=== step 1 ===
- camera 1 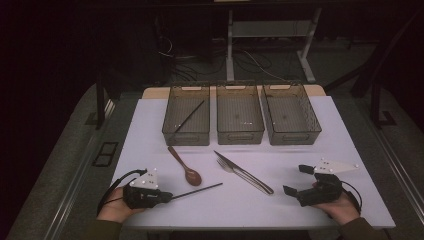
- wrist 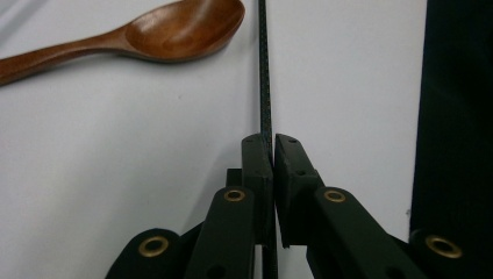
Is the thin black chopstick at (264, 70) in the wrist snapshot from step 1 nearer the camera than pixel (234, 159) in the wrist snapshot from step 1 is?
No
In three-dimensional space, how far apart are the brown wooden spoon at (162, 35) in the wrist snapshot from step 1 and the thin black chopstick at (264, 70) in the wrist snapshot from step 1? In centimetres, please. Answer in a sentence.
distance from the brown wooden spoon at (162, 35) in the wrist snapshot from step 1 to the thin black chopstick at (264, 70) in the wrist snapshot from step 1 is roughly 5.9 centimeters
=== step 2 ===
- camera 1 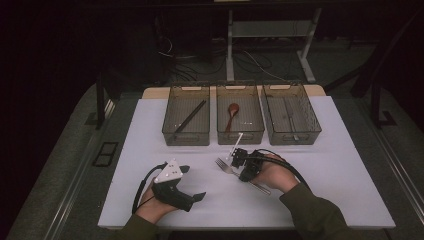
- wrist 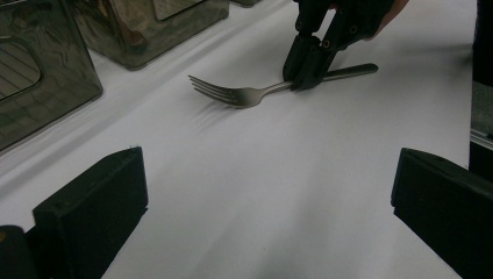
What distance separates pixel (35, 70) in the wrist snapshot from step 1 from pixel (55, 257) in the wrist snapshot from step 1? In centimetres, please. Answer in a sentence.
distance from pixel (35, 70) in the wrist snapshot from step 1 to pixel (55, 257) in the wrist snapshot from step 1 is roughly 9.5 centimeters
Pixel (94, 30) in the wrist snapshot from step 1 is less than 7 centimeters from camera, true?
No
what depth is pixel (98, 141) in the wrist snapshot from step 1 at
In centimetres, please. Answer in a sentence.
The depth of pixel (98, 141) in the wrist snapshot from step 1 is 12.2 centimeters.
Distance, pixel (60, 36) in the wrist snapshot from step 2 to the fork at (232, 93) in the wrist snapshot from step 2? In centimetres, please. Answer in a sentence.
distance from pixel (60, 36) in the wrist snapshot from step 2 to the fork at (232, 93) in the wrist snapshot from step 2 is roughly 12.0 centimeters
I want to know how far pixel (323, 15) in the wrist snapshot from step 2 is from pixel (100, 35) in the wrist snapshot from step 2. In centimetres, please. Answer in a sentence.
From pixel (323, 15) in the wrist snapshot from step 2 to pixel (100, 35) in the wrist snapshot from step 2 it is 18.6 centimeters.
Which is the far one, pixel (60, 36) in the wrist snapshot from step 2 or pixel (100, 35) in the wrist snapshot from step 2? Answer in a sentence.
Of the pair pixel (60, 36) in the wrist snapshot from step 2 and pixel (100, 35) in the wrist snapshot from step 2, the one farther out is pixel (100, 35) in the wrist snapshot from step 2.
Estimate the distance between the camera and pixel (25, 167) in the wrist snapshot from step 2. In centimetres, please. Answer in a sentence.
From the lens, pixel (25, 167) in the wrist snapshot from step 2 is about 15.4 centimeters away.
